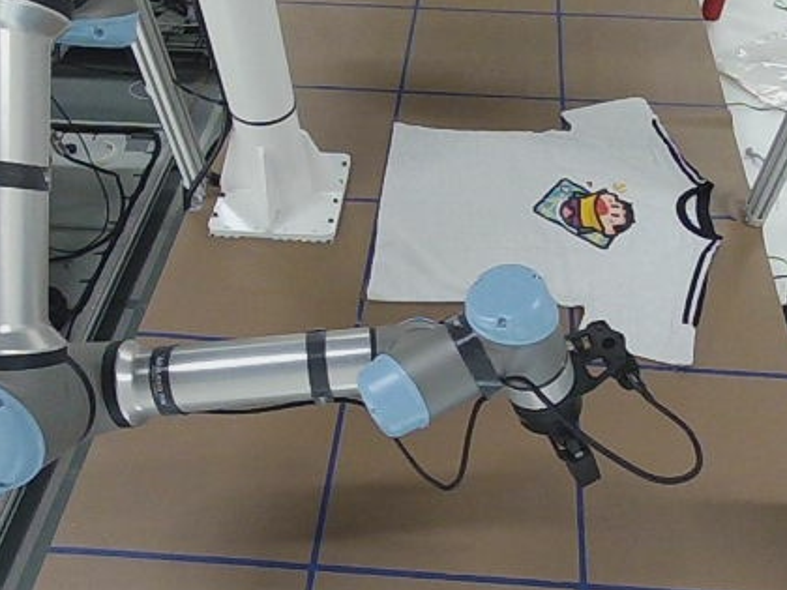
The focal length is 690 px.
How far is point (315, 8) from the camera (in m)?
1.95
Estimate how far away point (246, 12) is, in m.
1.10
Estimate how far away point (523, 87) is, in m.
1.73
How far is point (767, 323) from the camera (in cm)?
129.3
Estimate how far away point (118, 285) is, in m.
2.40
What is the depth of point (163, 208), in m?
2.71
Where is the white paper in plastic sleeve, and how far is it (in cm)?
(772, 57), 197.5 cm
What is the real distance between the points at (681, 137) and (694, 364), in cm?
66.8
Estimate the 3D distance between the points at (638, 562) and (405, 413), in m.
0.57
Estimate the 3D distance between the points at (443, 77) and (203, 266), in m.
0.82
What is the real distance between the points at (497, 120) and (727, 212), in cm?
57.4
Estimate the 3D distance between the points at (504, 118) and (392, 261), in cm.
54.1
